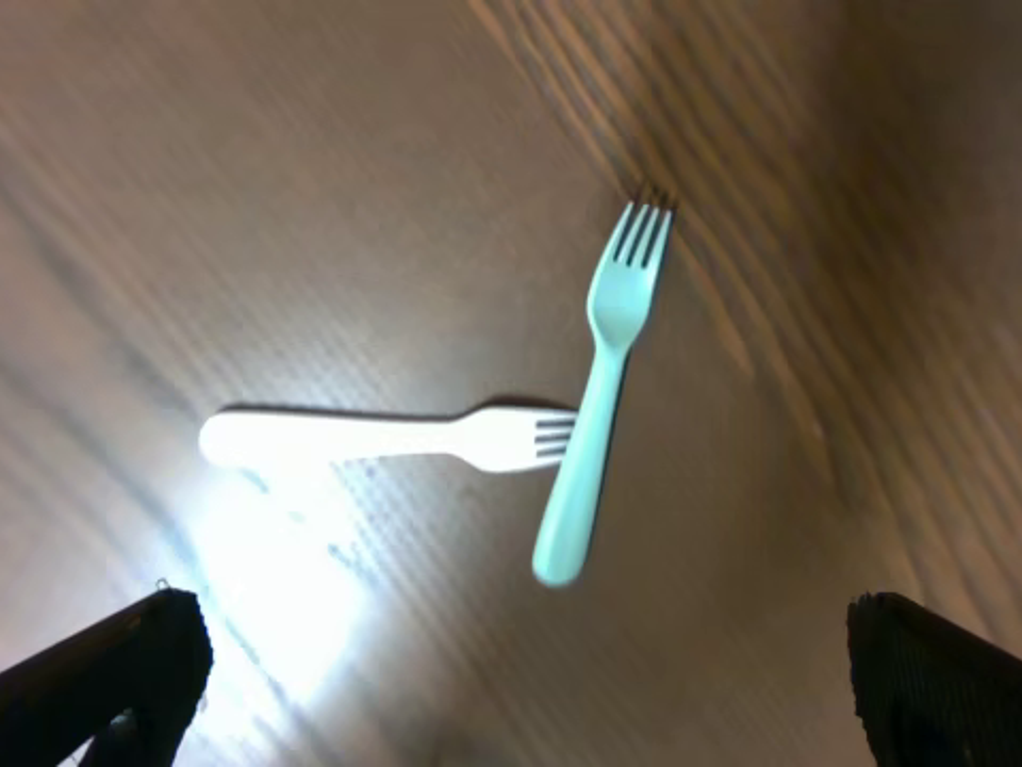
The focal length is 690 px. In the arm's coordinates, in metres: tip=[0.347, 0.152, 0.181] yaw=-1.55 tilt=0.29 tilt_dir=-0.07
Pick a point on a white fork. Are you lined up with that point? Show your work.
White fork: pixel (503, 437)
Spot straight below the gripper: (506, 389)
Gap right in the image ≈ -0.001 m
Gap up in the image ≈ -0.020 m
Image right, in the arm's axes = (cos(yaw), sin(yaw)) = (cos(-1.55), sin(-1.55)) = (0.021, -1.000)
Image up, in the arm's axes = (-sin(yaw), cos(yaw)) = (1.000, 0.021)
Move = gap right × image right + gap up × image up = -0.001 × (0.021, -1.000) + (-0.020) × (1.000, 0.021) = (-0.020, 0.001) m
New position = tip + move = (0.347, 0.152) + (-0.020, 0.001) = (0.327, 0.153) m
Length of the move = √((-0.020)² + 0.001²) = 0.02002 m
Lined up (within 0.02 m)? 0.02002 ≥ 0.02, so no
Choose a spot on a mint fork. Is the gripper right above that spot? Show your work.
Mint fork: pixel (635, 248)
Spot straight below the gripper: (506, 389)
Gap right in the image ≈ 0.051 m
Gap up in the image ≈ 0.058 m
Image right, in the arm's axes = (cos(yaw), sin(yaw)) = (cos(-1.55), sin(-1.55)) = (0.021, -1.000)
Image up, in the arm's axes = (-sin(yaw), cos(yaw)) = (1.000, 0.021)
Move = gap right × image right + gap up × image up = 0.051 × (0.021, -1.000) + 0.058 × (1.000, 0.021) = (0.059, -0.050) m
New position = tip + move = (0.347, 0.152) + (0.059, -0.050) = (0.406, 0.102) m
Length of the move = √(0.059² + (-0.050)²) = 0.077 m
Lined up (within 0.02 m)? 0.077 ≥ 0.02, so no
